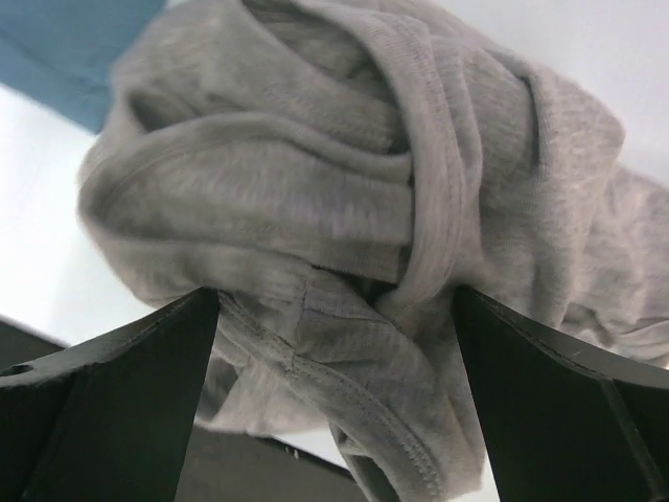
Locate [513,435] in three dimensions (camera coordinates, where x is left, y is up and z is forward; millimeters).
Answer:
(-44, -45, 101)

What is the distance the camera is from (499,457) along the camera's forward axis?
11.0 centimetres

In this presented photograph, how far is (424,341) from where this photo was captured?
5.51 inches

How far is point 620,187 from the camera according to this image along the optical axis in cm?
16.4

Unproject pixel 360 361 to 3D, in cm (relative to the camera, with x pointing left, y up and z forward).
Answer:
(-0.6, -3.2, 12.3)

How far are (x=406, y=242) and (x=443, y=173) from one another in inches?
0.87

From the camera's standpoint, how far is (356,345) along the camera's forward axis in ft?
0.40

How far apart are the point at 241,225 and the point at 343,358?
0.05m

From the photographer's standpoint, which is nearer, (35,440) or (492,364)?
(35,440)

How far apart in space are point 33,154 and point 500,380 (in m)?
0.23

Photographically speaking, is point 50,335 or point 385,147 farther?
point 50,335

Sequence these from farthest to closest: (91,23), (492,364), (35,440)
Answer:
(91,23)
(492,364)
(35,440)

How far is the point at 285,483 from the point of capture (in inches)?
7.53

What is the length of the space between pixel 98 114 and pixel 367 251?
0.497ft

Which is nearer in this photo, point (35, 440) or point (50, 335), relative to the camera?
point (35, 440)

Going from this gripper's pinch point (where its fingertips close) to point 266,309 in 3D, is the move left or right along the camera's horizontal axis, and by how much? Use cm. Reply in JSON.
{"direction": "left", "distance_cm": 2.1}

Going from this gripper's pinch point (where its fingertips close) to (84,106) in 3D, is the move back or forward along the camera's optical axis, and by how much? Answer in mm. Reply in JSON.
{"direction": "forward", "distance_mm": 38}

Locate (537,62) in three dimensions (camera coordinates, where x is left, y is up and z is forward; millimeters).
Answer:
(-87, 84, 177)

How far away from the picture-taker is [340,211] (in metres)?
0.12

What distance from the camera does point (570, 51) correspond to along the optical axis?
0.18m

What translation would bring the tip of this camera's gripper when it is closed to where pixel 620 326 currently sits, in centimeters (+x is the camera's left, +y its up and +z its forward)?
(-11.4, -1.2, 1.2)

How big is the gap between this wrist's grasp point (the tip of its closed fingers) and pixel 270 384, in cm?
4.1

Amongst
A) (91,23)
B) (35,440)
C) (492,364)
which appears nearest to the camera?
(35,440)

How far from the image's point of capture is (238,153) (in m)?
0.12

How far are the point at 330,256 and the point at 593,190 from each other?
88 mm

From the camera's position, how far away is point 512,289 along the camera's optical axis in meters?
0.14

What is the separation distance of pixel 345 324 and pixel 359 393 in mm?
21
